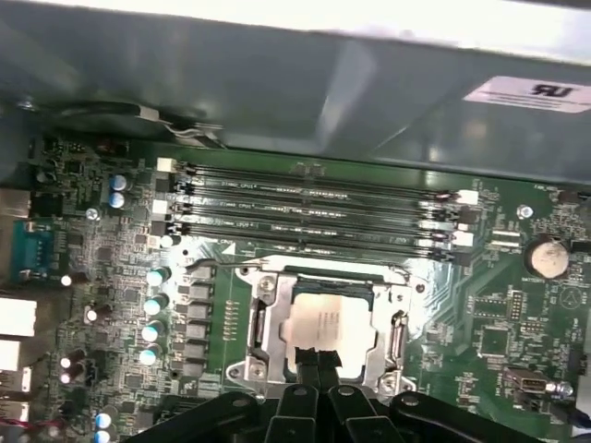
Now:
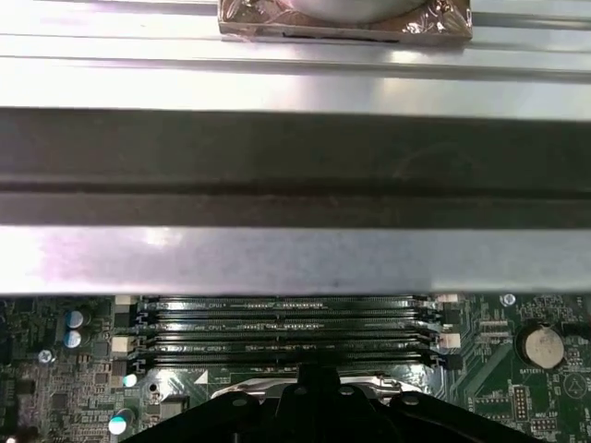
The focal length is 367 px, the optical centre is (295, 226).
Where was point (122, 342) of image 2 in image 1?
[161, 205]
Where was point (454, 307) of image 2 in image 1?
[473, 209]
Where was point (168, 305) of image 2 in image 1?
[203, 180]
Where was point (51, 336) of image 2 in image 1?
[96, 197]
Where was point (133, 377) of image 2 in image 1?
[169, 238]
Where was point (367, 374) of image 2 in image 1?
[380, 263]
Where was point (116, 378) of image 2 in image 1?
[154, 239]
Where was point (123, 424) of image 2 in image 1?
[159, 278]
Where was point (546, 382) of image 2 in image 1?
[544, 291]
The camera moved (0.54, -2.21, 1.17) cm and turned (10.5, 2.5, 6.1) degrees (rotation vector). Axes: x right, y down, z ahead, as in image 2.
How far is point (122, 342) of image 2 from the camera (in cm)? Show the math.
In image 1: (161, 205)
Lens distortion: small
Without the rotation = (161, 205) rotated by (-10.5, -2.5, -6.1) degrees = (143, 288)
Shift in y = 288 − 342 = -54 px
Pixels from centre = 288 − 226 = 62 px
Depth = (focal length × move down − pixels from centre × move ahead) / shift = (367 × (-2.21) − 62 × 1.17) / (-54) = (-811.07 − 72.54) / (-54) = -883.61 / (-54) = 16.4 cm
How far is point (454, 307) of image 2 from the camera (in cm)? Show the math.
In image 1: (473, 209)
Lens distortion: small
Without the rotation = (473, 209) rotated by (-10.5, -2.5, -6.1) degrees = (455, 258)
Shift in y = 258 − 307 = -49 px
Pixels from centre = 258 − 226 = 32 px
Depth = (focal length × move down − pixels from centre × move ahead) / shift = (367 × (-2.21) − 32 × 1.17) / (-49) = (-811.07 − 37.44) / (-49) = -848.51 / (-49) = 17.3 cm
